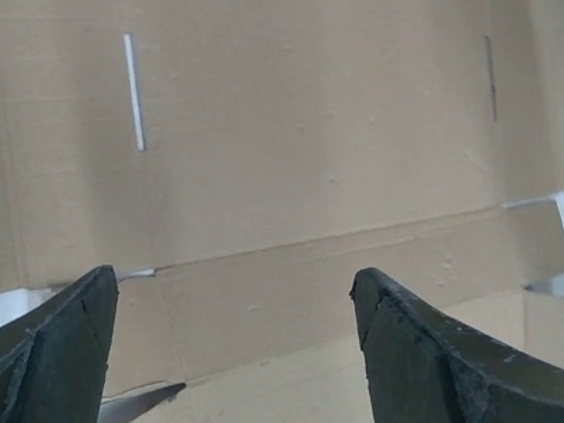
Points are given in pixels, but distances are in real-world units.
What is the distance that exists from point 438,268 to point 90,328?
29.1 centimetres

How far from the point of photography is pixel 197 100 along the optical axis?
0.289 metres

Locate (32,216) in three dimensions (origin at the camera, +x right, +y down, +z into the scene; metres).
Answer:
(-0.117, 0.002, 0.248)

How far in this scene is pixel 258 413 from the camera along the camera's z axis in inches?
12.04

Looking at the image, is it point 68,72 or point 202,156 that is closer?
point 68,72

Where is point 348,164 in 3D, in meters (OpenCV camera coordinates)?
(0.040, -0.029, 0.337)

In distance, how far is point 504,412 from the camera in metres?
0.070

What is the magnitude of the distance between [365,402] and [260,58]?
217 millimetres

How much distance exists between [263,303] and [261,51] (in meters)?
0.142

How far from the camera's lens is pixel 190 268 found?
287mm

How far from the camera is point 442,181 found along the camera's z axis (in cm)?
37.5

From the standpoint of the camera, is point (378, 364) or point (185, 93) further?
point (185, 93)

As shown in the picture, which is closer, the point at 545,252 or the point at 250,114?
the point at 250,114

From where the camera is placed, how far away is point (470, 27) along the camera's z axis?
1.277 ft

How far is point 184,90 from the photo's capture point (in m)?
0.286

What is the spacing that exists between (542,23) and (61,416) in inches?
17.42

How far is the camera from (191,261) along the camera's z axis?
0.287 metres

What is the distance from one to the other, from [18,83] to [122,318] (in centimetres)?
12.4

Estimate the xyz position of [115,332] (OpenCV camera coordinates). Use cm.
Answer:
(-8.3, 6.0, 26.7)

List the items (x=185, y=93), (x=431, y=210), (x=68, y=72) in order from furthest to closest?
(x=431, y=210) > (x=185, y=93) > (x=68, y=72)

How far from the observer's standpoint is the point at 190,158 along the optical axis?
0.942 feet

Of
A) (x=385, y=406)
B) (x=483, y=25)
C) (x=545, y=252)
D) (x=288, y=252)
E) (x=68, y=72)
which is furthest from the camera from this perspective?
(x=545, y=252)

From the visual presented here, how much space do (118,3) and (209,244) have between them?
0.432ft
